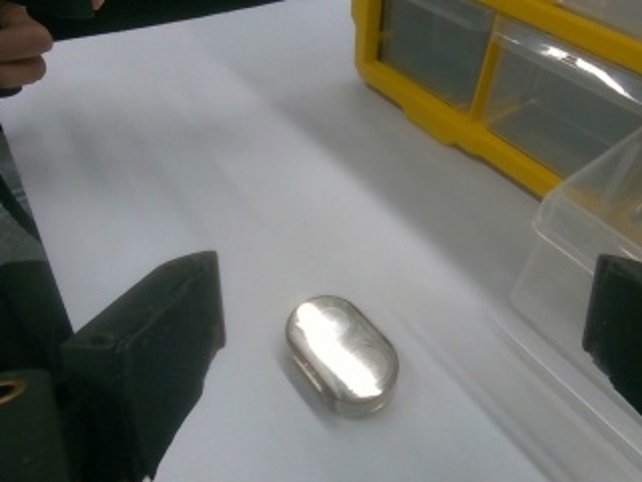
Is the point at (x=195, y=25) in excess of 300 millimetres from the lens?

Yep.

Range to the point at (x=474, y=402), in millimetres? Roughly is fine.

208

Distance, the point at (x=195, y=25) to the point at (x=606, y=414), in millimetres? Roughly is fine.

517

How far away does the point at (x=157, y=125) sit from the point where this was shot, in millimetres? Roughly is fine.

367

